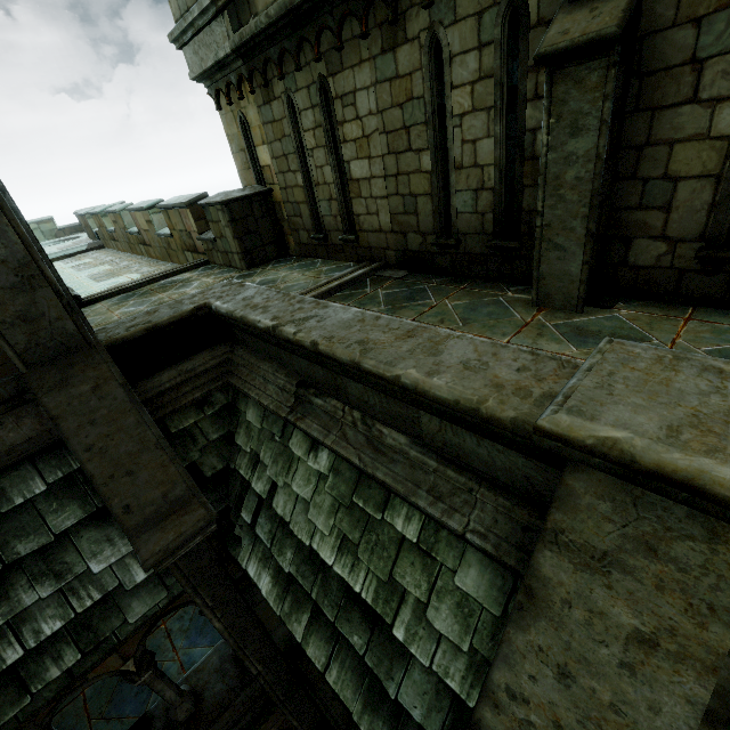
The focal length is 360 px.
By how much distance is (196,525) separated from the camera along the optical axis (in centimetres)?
345

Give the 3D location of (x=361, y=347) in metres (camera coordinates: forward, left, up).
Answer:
(2.95, 0.03, 0.14)

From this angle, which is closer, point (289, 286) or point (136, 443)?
point (136, 443)

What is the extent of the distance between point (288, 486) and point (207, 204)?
7.09m

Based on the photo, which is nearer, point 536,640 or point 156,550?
point 536,640

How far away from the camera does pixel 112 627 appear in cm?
362

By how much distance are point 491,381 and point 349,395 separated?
154 cm

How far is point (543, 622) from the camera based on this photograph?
1607 millimetres

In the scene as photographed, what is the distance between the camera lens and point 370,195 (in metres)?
6.32

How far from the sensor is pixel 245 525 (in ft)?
13.5

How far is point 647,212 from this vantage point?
3.78 meters

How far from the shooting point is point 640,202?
149 inches

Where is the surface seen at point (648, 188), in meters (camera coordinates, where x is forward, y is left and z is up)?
(3.68, -2.86, 1.78)

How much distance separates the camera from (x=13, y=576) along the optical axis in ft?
11.3

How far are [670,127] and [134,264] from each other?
49.7 feet

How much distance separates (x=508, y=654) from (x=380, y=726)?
5.50 ft

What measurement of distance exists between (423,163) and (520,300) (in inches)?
97.2

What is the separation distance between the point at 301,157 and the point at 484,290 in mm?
4605

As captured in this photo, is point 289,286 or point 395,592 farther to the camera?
point 289,286

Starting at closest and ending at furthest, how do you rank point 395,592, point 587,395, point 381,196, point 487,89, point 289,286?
point 587,395 → point 395,592 → point 487,89 → point 381,196 → point 289,286

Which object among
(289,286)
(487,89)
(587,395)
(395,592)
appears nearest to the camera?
(587,395)

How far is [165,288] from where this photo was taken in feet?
27.5

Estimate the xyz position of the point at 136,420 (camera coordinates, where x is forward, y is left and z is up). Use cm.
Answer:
(379, 237, -57)
